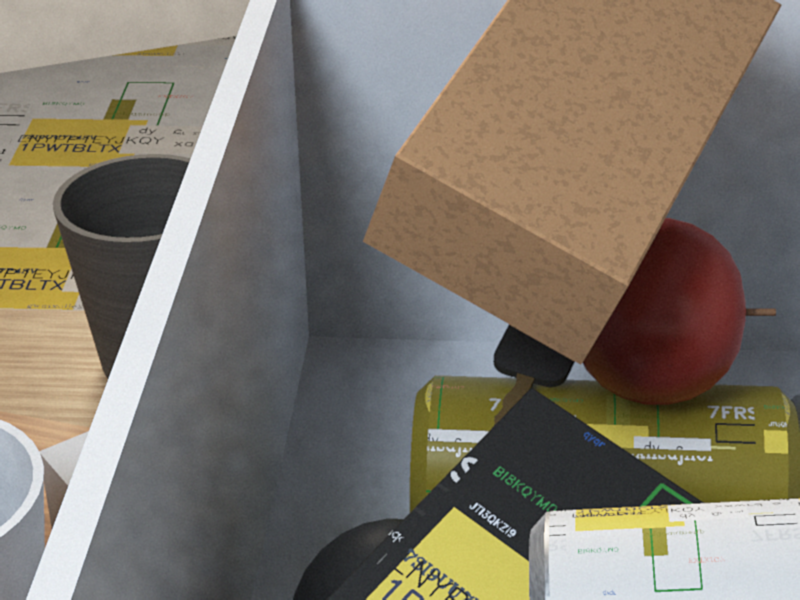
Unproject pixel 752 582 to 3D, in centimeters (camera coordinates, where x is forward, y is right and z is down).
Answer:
(39.1, 7.9, 6.3)

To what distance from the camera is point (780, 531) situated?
1.313ft

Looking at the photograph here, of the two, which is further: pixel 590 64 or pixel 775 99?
pixel 775 99

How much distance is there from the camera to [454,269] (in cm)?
52.1

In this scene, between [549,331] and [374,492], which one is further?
[374,492]

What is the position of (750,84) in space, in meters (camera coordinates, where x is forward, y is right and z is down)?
(0.660, 0.133, -0.081)

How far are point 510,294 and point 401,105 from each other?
0.585 ft

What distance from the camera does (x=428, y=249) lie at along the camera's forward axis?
520 millimetres

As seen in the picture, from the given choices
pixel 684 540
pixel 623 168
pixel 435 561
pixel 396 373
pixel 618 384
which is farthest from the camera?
pixel 396 373

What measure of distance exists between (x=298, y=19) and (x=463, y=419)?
174 millimetres

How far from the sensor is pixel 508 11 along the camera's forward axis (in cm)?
54.4

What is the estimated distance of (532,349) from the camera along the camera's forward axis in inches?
23.81

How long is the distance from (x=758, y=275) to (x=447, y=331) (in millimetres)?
130

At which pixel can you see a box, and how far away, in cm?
(563, 154), 51.4 cm

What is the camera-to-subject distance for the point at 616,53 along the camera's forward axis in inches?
21.45

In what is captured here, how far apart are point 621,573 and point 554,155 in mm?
157

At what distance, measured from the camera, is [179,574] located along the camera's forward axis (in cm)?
48.0

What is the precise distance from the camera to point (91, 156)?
2.724m
